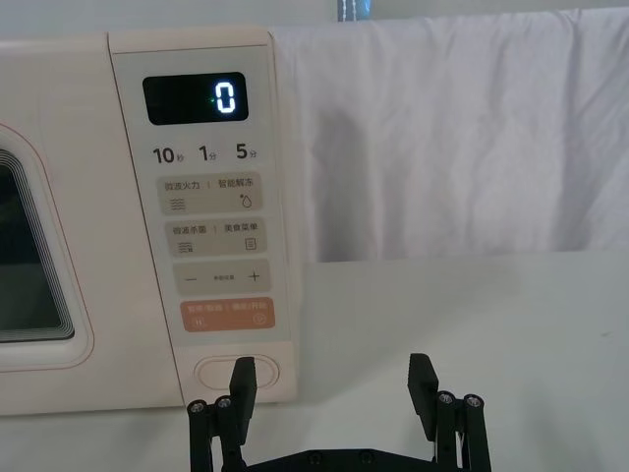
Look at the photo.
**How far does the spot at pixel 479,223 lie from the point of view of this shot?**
Roughly 58.9 cm.

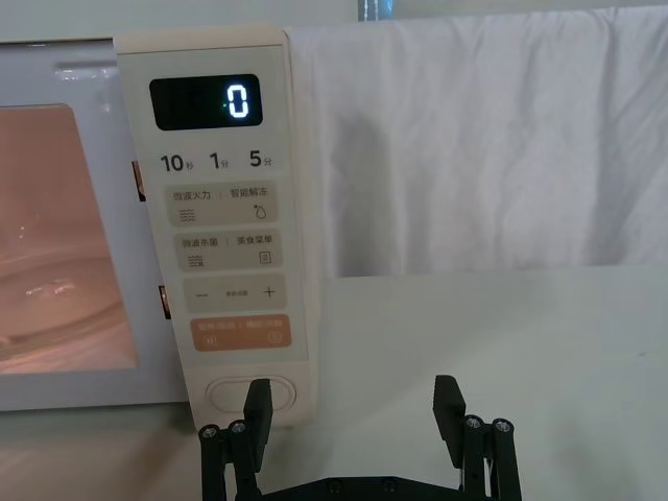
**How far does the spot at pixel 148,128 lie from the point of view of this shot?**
Roughly 20.2 cm.

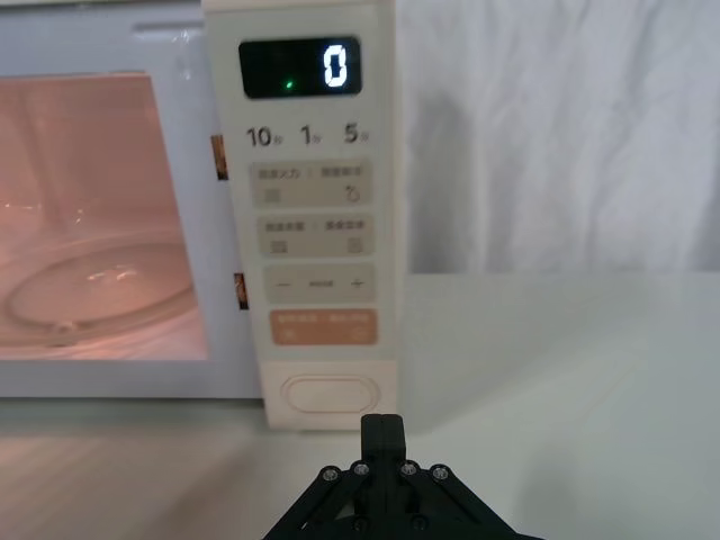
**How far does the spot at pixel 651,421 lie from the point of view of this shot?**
Roughly 29.0 cm.

